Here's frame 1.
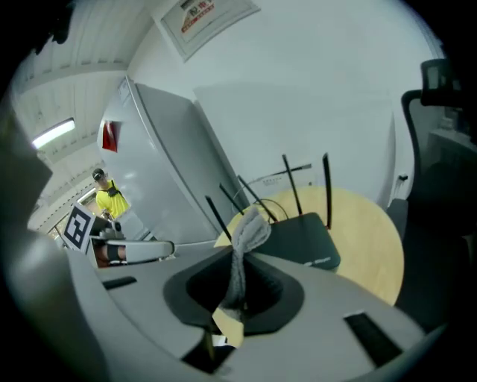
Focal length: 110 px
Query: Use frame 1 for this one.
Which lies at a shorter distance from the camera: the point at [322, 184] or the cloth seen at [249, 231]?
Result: the cloth seen at [249, 231]
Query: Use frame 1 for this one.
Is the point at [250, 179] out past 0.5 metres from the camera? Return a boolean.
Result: true
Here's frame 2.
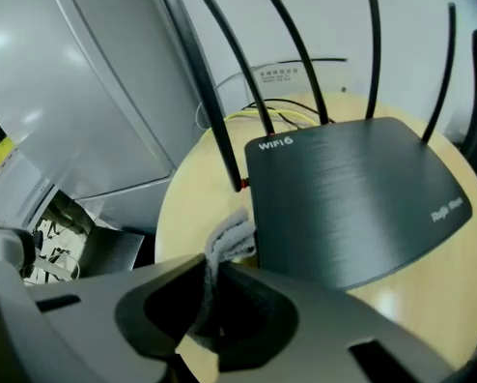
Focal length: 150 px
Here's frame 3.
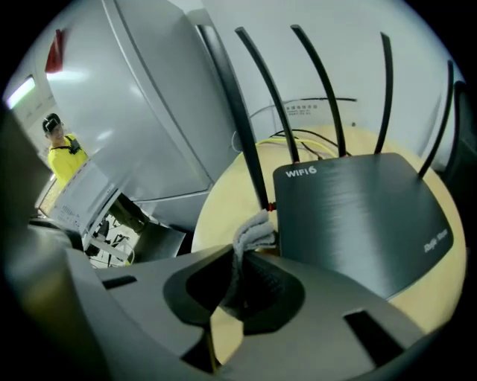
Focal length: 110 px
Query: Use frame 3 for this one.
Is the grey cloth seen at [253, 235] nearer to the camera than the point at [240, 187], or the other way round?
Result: the grey cloth seen at [253, 235]
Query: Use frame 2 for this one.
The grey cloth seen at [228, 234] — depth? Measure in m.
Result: approximately 0.108 metres
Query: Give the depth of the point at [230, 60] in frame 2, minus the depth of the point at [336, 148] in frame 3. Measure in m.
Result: 0.136 metres
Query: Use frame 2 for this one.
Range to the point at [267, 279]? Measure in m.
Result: approximately 0.077 metres
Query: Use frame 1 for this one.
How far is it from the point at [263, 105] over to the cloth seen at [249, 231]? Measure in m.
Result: approximately 0.542 metres
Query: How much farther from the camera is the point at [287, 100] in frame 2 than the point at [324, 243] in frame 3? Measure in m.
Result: 0.218 metres
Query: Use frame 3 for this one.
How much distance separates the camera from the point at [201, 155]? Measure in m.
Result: approximately 0.309 metres
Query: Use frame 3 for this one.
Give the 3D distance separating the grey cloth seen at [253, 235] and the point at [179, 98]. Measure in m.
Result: approximately 0.358 metres
